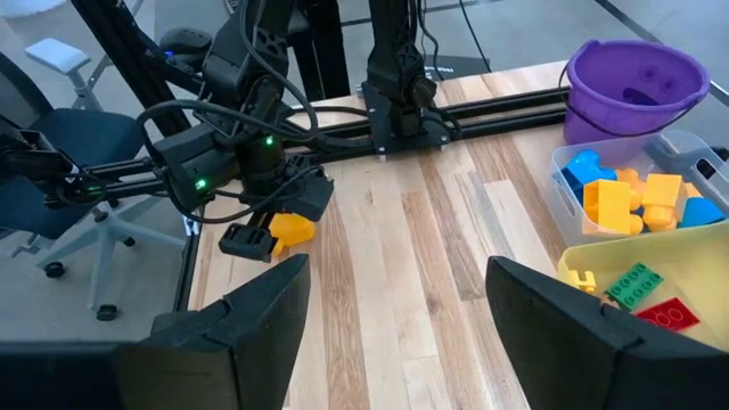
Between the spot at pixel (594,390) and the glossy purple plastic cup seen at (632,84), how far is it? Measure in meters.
distance from the glossy purple plastic cup seen at (632,84) to the spot at pixel (594,390) is roughly 0.670 m
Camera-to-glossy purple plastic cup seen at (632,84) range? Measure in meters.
In camera coordinates, the glossy purple plastic cup seen at (632,84) has a depth of 0.571 m.
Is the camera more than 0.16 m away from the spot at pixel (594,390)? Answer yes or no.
No
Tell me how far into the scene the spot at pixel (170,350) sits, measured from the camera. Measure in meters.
The range from the camera to the spot at pixel (170,350) is 0.044 m.
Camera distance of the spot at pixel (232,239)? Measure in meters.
Measured from the camera, the spot at pixel (232,239) is 0.431 m away.
